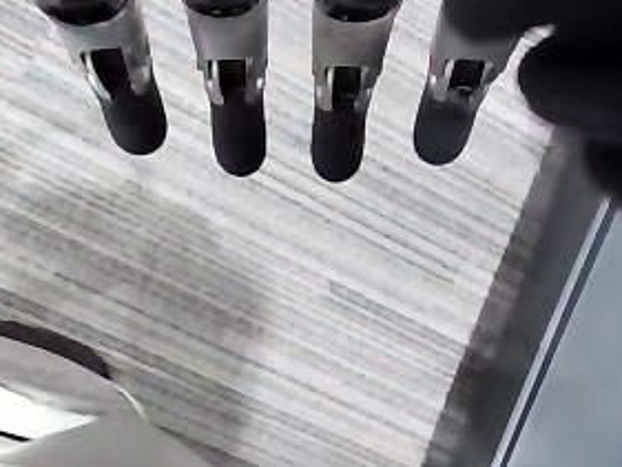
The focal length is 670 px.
> Distance from camera: which is greater, point 512,226 or point 242,142?
point 512,226
> Distance from camera: which is greater, point 609,91 or point 430,313?
point 430,313
> Distance from camera: which is greater, point 532,428 or point 505,222?
point 505,222
> How much distance separates the camera from point 339,333? In centimeters, please.
approximately 56.7 cm
